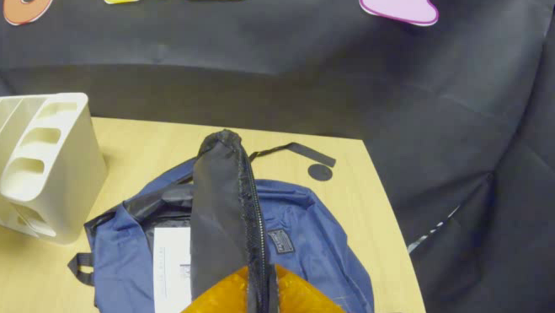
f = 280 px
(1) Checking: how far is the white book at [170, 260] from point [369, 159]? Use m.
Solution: 0.562 metres
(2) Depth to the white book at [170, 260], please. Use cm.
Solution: 37.3 centimetres
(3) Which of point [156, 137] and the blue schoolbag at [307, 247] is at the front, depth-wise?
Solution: The blue schoolbag at [307, 247]
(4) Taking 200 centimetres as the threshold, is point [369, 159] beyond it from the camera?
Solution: No
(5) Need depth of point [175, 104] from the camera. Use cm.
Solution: 68.1 centimetres
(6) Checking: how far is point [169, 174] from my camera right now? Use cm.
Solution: 56.4 centimetres
